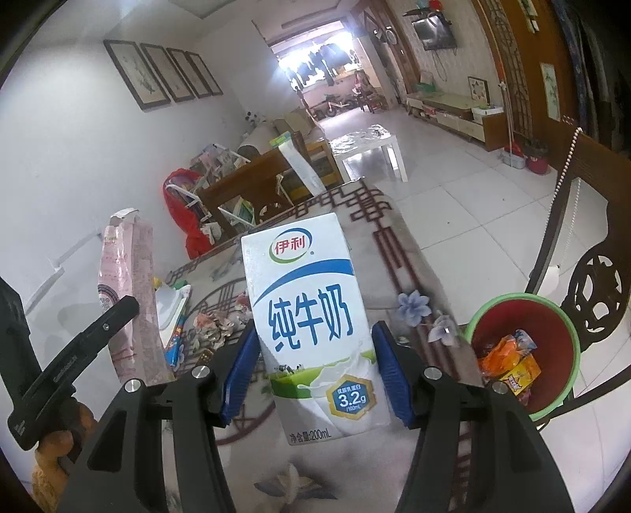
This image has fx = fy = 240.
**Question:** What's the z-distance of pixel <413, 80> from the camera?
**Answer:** About 2.79 m from the camera.

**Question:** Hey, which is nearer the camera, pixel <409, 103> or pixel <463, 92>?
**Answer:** It looks like pixel <463, 92> is nearer.

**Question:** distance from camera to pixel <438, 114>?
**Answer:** Roughly 2.26 m.

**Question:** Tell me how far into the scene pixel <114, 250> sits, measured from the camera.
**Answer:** I'd estimate 0.17 m.

